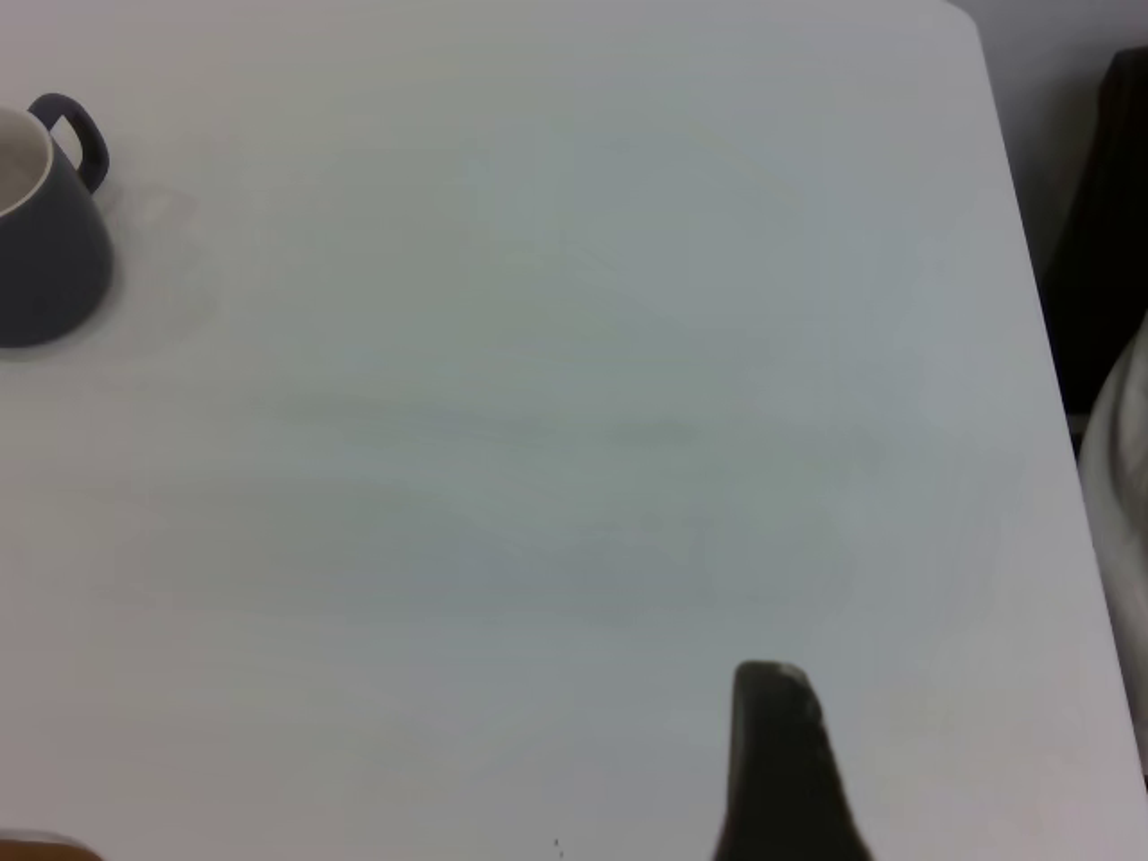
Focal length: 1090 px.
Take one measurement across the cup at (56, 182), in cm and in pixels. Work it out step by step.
True size ≈ 12.1 cm
Edge pixels: (56, 94), (56, 338)
Size in the image = 338 − 94 = 244 px
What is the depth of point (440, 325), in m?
0.545
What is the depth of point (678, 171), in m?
0.597
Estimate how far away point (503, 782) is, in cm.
44.1
